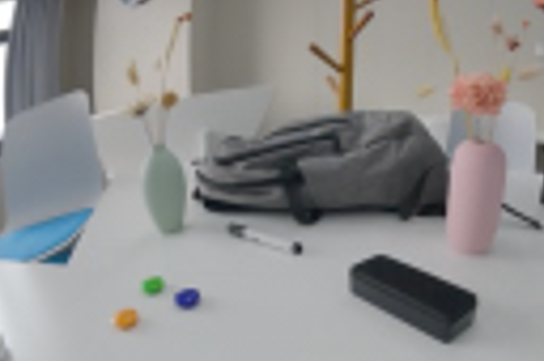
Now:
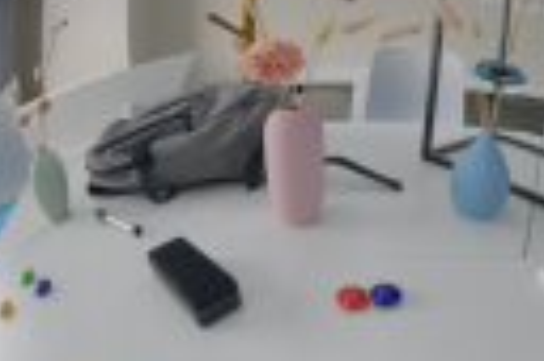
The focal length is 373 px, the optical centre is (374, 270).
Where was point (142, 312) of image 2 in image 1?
[357, 327]
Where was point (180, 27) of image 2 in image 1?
[240, 63]
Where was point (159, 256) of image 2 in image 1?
[368, 271]
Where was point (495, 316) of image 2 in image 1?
out of view
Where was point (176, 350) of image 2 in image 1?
out of view
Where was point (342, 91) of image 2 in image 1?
hidden
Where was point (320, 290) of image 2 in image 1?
[532, 309]
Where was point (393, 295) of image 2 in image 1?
out of view
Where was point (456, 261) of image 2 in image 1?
out of view
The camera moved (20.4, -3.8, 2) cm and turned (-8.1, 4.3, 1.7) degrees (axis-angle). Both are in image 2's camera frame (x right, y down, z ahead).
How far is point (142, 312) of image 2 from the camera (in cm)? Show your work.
In image 1: (357, 327)
Lens distortion: too large to triangulate
Depth by eye ≈ 33.9 cm
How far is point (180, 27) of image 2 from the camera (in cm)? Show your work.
In image 1: (240, 63)
Lens distortion: too large to triangulate
Depth by eye ≈ 201.2 cm
